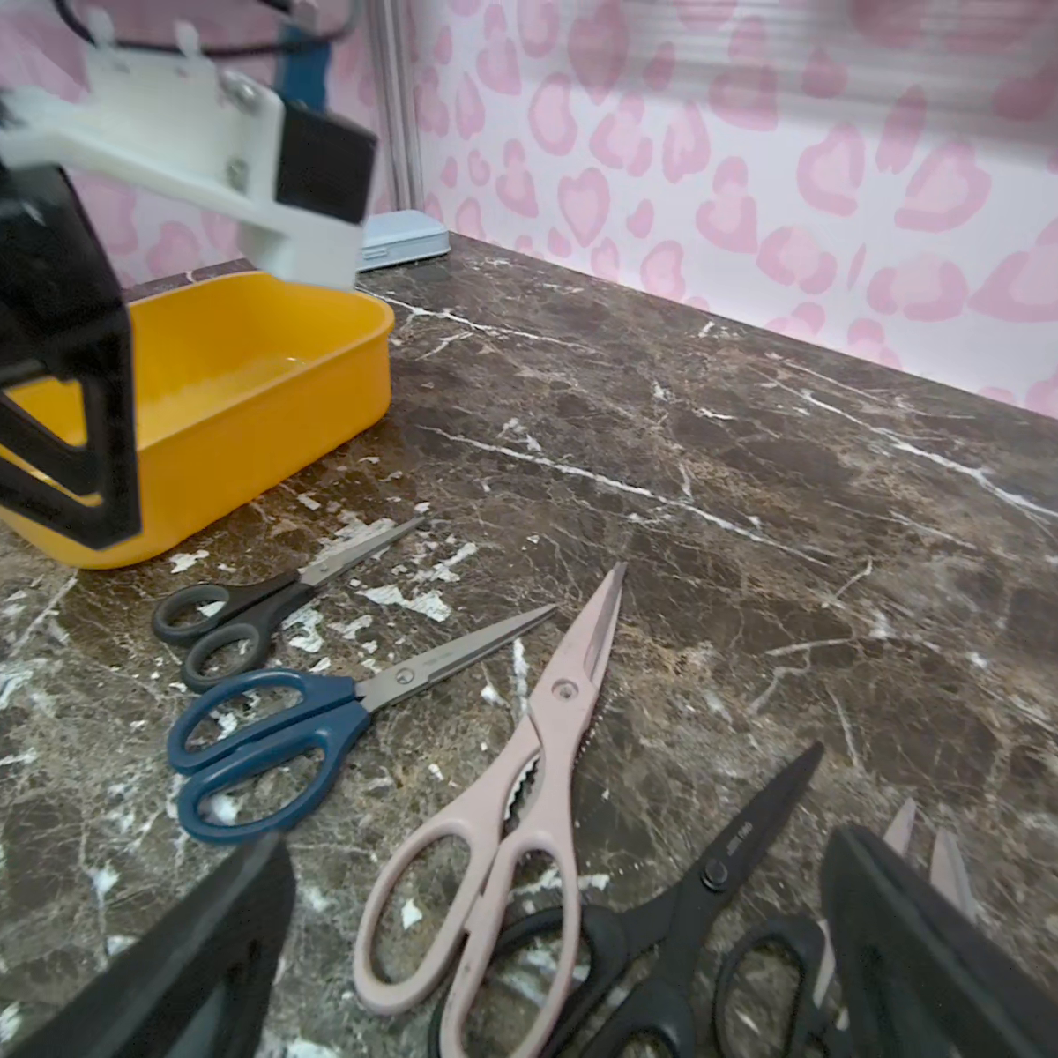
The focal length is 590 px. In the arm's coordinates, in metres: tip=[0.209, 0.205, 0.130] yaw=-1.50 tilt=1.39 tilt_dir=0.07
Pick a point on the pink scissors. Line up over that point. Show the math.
Pink scissors: pixel (567, 689)
Spot straight below the gripper: below the picture
Gap right in the picture ≈ 0.010 m
Gap up in the picture ≈ 0.121 m
Picture right, in the arm's axes = (cos(yaw), sin(yaw)) = (cos(-1.50), sin(-1.50)) = (0.071, -0.997)
Picture up, in the arm's axes = (-sin(yaw), cos(yaw)) = (0.997, 0.071)
Move = gap right · picture right + gap up · picture up = 0.010 · (0.071, -0.997) + 0.121 · (0.997, 0.071) = (0.121, -0.001) m
New position = tip + move = (0.209, 0.205) + (0.121, -0.001) = (0.330, 0.204) m
Length of the move = √(0.121² + (-0.001)²) = 0.121 m
Lined up before the move (within 0.02 m)? 0.121 ≥ 0.02, so no
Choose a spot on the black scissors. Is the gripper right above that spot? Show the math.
Black scissors: pixel (244, 611)
Spot straight below the gripper: below the picture
Gap right in the picture ≈ -0.142 m
Gap up in the picture ≈ 0.155 m
Picture right, in the arm's axes = (cos(yaw), sin(yaw)) = (cos(-1.50), sin(-1.50)) = (0.071, -0.997)
Picture up, in the arm's axes = (-sin(yaw), cos(yaw)) = (0.997, 0.071)
Move = gap right · picture right + gap up · picture up = -0.142 · (0.071, -0.997) + 0.155 · (0.997, 0.071) = (0.144, 0.153) m
New position = tip + move = (0.209, 0.205) + (0.144, 0.153) = (0.353, 0.358) m
Length of the move = √(0.144² + 0.153²) = 0.210 m
Lined up (within 0.02 m)? 0.210 ≥ 0.02, so no
